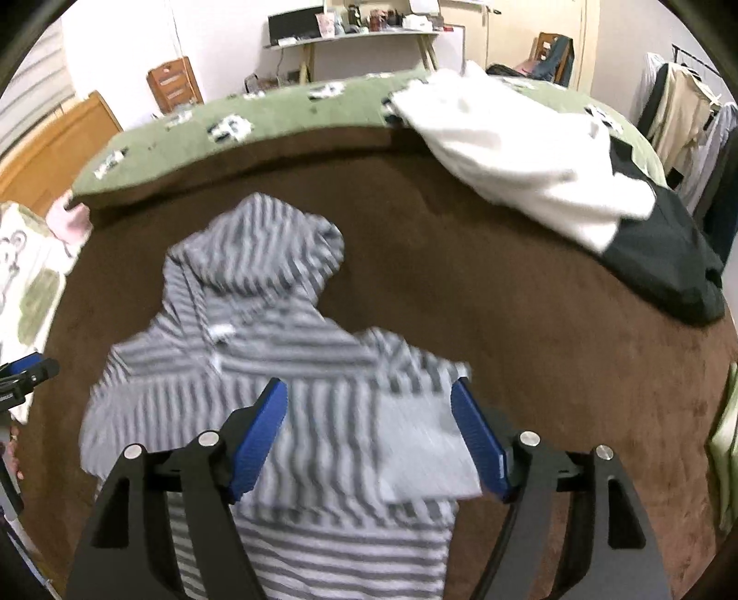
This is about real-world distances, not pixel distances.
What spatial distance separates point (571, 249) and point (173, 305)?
584 mm

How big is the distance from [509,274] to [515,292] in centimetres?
2.8

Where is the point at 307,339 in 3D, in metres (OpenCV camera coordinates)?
(-0.059, 0.033, 0.275)

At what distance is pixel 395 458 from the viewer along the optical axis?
0.220m

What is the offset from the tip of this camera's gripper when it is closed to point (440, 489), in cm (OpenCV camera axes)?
(6.1, 11.9, 6.8)

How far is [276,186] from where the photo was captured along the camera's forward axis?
0.485m

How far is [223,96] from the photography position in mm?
1368

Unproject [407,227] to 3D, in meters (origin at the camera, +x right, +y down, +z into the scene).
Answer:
(0.058, -0.112, 0.388)

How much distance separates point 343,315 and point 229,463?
0.840 feet

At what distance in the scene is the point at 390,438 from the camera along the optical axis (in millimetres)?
231

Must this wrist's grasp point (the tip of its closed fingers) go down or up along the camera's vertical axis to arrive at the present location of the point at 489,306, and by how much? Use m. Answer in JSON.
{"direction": "up", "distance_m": 0.037}

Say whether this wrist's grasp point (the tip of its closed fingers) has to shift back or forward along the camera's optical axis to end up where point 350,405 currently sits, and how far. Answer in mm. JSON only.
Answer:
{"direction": "forward", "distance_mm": 121}

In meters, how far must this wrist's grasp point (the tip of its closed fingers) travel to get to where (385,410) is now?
0.130

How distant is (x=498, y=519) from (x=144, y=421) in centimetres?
39.7

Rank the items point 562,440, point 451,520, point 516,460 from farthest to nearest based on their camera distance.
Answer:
point 562,440
point 451,520
point 516,460

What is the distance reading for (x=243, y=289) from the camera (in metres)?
0.326

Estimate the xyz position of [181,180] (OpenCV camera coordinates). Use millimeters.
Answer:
(-433, -294, 504)

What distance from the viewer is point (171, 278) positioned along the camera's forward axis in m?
0.347

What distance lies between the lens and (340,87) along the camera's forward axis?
50.8 cm

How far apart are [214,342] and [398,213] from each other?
0.312 meters

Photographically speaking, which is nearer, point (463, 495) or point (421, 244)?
point (463, 495)

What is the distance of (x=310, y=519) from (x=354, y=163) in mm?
554

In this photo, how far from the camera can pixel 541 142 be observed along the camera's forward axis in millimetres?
301

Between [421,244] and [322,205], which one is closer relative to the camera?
[421,244]

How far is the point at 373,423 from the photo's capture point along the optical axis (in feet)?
0.788

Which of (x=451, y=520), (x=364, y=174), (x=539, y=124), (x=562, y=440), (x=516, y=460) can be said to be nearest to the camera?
(x=516, y=460)

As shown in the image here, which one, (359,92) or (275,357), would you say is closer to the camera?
(275,357)
